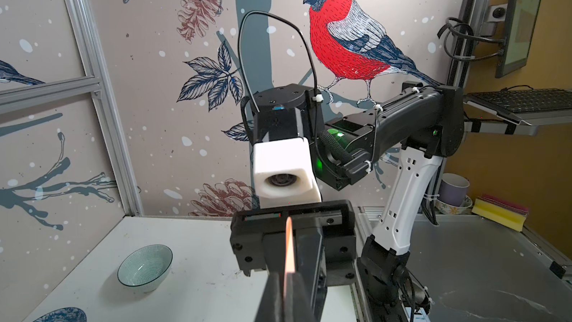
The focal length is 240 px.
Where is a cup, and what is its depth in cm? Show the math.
Position in the image: (454, 183)
Edges: (448, 204), (457, 175)
Size in the image = √((457 − 448)² + (204 − 175)²) = 30 px
True size ≈ 10.1 cm
Depth = focal length × true size / size in the image = 240 × 10.1 / 30 = 80.8 cm
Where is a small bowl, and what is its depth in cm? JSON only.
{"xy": [143, 270], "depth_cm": 59.3}
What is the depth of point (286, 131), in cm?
14.7
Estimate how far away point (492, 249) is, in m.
0.680
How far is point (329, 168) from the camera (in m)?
0.296
